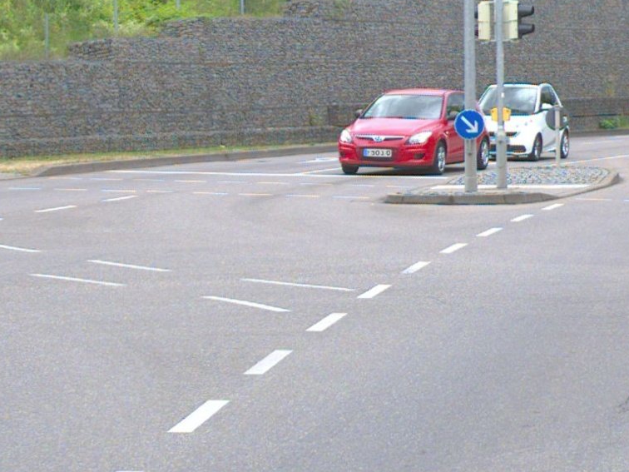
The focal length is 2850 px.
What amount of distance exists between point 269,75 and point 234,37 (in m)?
1.79

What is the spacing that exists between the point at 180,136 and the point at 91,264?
30781 millimetres

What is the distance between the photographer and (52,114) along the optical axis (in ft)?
174

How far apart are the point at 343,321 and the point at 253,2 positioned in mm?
44124

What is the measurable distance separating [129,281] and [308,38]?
39.8 meters

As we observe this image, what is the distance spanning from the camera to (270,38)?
6209 centimetres

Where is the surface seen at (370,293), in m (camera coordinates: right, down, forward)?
(0.46, 0.46, 23.20)

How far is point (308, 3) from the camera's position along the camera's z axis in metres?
65.9

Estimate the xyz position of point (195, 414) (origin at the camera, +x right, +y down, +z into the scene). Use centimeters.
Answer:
(-61, 91, 1481)

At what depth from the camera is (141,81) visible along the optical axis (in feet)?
186

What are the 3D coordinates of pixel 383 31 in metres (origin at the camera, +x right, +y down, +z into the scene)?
(1.64, -4.80, 67.32)

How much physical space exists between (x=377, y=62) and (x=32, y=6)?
38.3 ft

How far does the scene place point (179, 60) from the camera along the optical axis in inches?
2285

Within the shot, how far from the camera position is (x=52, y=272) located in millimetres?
25300

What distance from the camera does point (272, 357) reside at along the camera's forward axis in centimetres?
1798

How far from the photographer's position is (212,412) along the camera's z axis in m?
14.9

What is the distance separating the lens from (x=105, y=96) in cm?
5507

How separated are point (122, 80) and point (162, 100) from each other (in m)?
1.60
